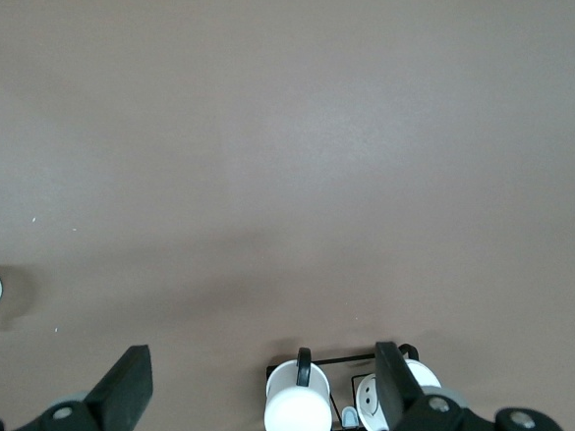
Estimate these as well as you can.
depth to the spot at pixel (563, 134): 0.59 m
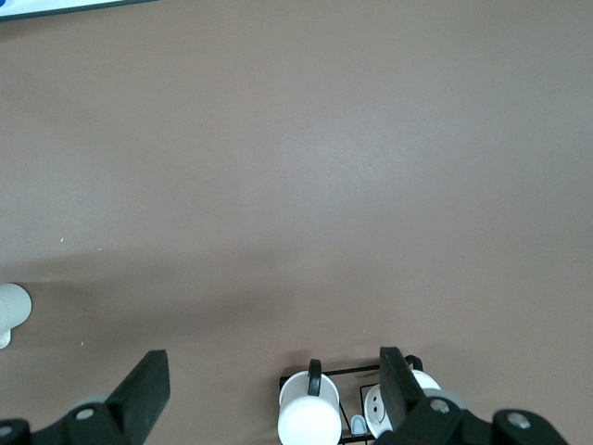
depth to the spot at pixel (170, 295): 0.62 m
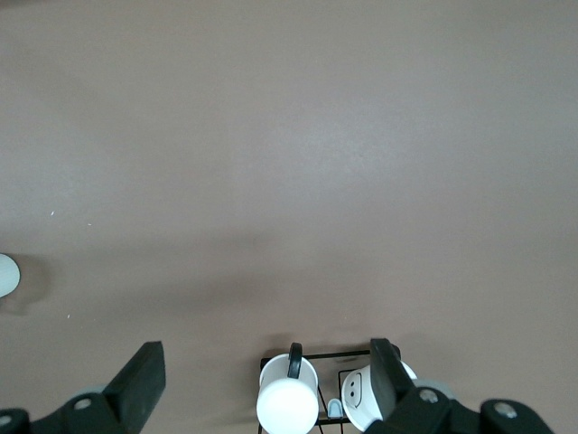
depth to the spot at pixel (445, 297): 0.62 m
